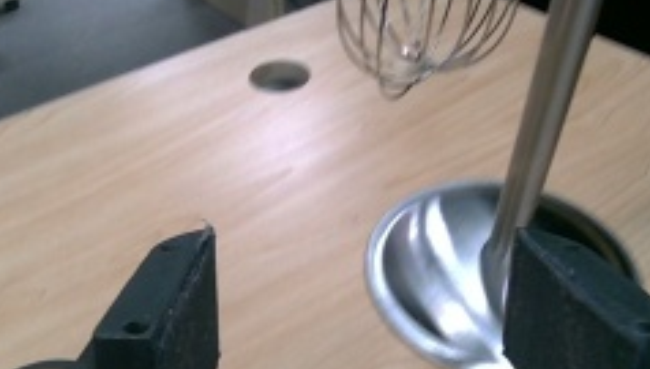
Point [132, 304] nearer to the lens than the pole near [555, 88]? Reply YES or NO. YES.
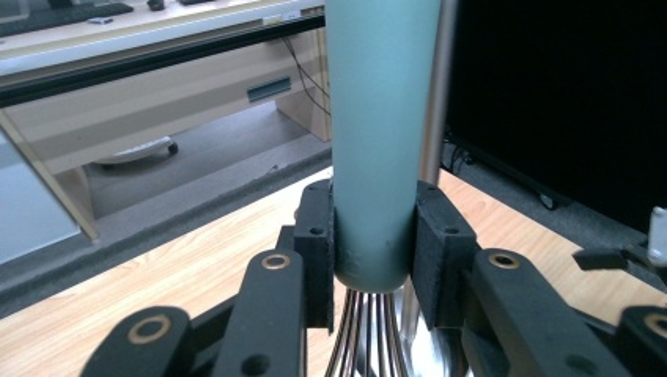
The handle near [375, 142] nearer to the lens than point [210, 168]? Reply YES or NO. YES.
